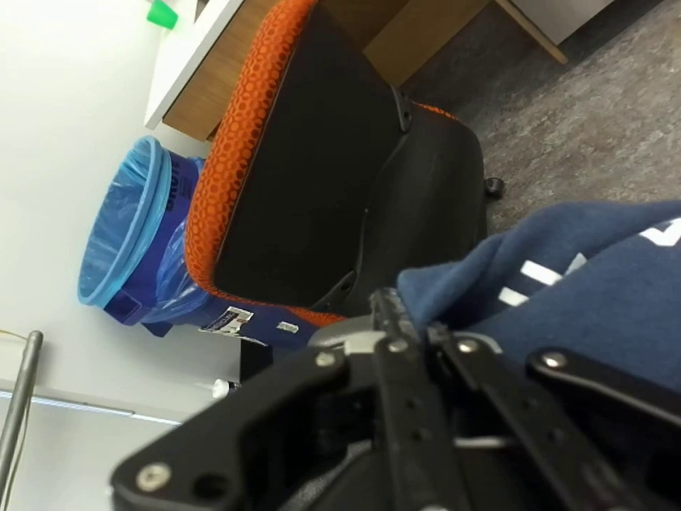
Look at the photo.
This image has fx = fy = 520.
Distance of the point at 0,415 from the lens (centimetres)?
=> Approximately 141.4 cm
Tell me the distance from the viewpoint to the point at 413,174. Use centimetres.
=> Approximately 87.0 cm
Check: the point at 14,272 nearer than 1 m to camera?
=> No
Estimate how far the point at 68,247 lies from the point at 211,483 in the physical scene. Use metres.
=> Approximately 1.646 m
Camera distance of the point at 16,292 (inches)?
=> Approximately 56.5 in
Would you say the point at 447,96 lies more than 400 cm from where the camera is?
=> No
